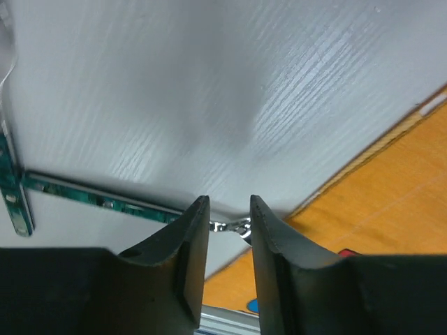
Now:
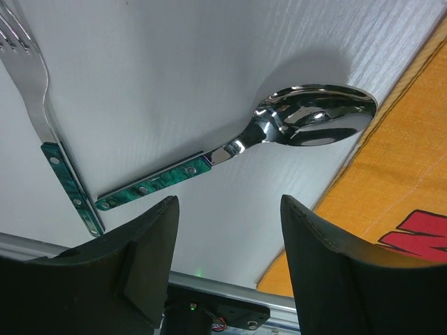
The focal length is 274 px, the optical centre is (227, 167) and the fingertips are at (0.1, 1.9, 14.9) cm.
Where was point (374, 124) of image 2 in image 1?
[336, 179]
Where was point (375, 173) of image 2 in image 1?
[325, 217]
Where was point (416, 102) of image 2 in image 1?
[372, 170]
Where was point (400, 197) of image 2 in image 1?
[337, 237]
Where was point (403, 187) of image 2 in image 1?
[342, 230]
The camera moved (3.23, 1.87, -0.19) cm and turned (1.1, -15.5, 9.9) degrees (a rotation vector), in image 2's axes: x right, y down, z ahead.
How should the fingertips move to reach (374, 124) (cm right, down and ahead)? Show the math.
In image 1: (336, 179)
Lens distortion: small
With the camera's turn undone = (336, 179) rotated by (-1.1, 15.5, -9.9) degrees = (436, 157)
Disparity in x = 436 − 374 = 62 px
Pixels from centre = 436 − 227 = 209 px
Depth = (focal length × move right − pixels from centre × move ahead) / disparity = (274 × 3.23 − 209 × (-0.19)) / 62 = (885.02 − (-39.71)) / 62 = 924.73 / 62 = 14.9 cm
Right of the camera = (x − centre x) × depth / focal length = (374 − 227) × 14.9 / 274 = 8.0 cm
Down from the camera = (y − centre y) × depth / focal length = (124 − 167) × 14.9 / 274 = -2.3 cm
Offset = (right, down, depth) − fingertips = (8.0, -2.3, 14.9) − (0.1, 1.9, 14.9) = (7.9, -4.2, 0.0) cm
Between the fingers? no
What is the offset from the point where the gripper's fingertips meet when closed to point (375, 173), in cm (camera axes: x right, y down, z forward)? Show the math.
In image 1: (325, 217)
Lens distortion: small
With the camera's turn undone = (325, 217) rotated by (-1.1, 15.5, -9.9) degrees = (430, 203)
Disparity in x = 430 − 375 = 55 px
Pixels from centre = 430 − 227 = 203 px
Depth = (focal length × move right − pixels from centre × move ahead) / disparity = (274 × 3.23 − 203 × (-0.19)) / 55 = (885.02 − (-38.57)) / 55 = 923.59 / 55 = 16.8 cm
Right of the camera = (x − centre x) × depth / focal length = (375 − 227) × 16.8 / 274 = 9.1 cm
Down from the camera = (y − centre y) × depth / focal length = (173 − 167) × 16.8 / 274 = 0.4 cm
Offset = (right, down, depth) − fingertips = (9.1, 0.4, 16.8) − (0.1, 1.9, 14.9) = (9.0, -1.5, 1.9) cm
Between the fingers? no
